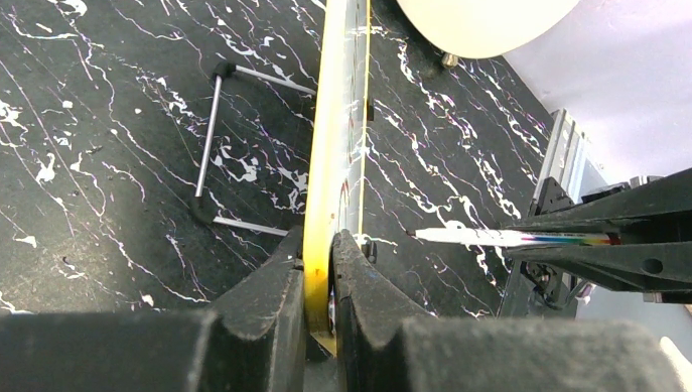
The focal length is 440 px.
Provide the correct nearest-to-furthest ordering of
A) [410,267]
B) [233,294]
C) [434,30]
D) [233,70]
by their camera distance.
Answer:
[233,294] → [233,70] → [410,267] → [434,30]

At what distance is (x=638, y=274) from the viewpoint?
253mm

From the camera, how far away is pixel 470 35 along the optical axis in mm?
548

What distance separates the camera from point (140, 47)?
1.150 feet

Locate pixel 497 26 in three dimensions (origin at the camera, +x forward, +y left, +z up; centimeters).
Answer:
(52.4, -18.1, 20.4)

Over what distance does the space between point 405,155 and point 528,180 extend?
0.25 m

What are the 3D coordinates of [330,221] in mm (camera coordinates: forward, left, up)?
(118, 4, -7)

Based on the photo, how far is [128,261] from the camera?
11.61 inches

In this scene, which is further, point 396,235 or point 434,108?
point 434,108

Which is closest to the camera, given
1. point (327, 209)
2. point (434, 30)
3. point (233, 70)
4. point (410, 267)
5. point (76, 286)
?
point (327, 209)

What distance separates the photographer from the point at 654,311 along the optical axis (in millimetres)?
758

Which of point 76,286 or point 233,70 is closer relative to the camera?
point 76,286

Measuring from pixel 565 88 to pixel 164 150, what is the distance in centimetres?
69.7

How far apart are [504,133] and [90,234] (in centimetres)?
56.3

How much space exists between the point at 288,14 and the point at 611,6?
506mm

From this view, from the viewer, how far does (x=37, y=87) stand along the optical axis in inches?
11.57

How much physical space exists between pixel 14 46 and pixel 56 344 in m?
0.36

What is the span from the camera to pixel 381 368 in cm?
3.3

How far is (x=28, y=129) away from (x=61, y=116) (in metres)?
0.02

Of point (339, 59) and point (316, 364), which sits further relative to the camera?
point (316, 364)

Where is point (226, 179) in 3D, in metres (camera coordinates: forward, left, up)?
(0.360, 0.100, 0.014)

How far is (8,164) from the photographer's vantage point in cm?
26.9

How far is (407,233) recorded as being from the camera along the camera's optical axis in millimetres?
465
